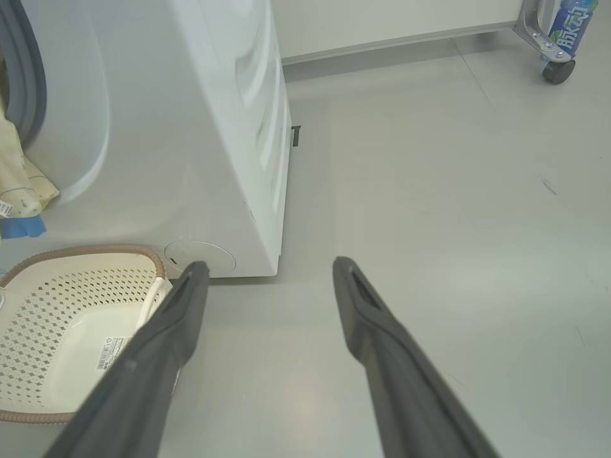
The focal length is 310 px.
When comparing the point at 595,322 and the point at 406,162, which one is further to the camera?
the point at 406,162

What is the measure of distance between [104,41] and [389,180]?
502 millimetres

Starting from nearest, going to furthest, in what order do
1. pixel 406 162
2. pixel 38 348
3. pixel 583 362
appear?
pixel 583 362, pixel 38 348, pixel 406 162

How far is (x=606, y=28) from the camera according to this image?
0.791 meters

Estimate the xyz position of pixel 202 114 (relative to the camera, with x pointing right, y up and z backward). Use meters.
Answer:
(-0.088, 0.099, -0.261)

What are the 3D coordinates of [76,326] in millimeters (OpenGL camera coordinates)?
(-404, -172, -509)

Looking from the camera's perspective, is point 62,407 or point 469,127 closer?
point 62,407

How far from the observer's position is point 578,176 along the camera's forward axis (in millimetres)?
559

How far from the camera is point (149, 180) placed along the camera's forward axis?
0.324m

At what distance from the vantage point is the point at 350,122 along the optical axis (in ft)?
2.379

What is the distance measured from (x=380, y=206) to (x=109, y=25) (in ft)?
1.550

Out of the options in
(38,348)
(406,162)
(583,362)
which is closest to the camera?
(583,362)

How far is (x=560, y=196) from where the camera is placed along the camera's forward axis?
541 mm

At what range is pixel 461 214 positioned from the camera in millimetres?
545

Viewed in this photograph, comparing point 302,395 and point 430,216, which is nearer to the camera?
point 302,395

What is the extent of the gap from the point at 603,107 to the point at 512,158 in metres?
0.234

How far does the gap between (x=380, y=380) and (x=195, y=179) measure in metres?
0.294

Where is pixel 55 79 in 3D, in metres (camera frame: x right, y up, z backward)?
(-0.224, 0.136, -0.253)

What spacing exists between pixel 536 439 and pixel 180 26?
52.0cm

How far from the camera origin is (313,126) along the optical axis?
2.409 ft

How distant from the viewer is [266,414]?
1.313ft

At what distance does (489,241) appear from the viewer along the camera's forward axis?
0.509 metres

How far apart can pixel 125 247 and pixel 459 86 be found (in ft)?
2.526
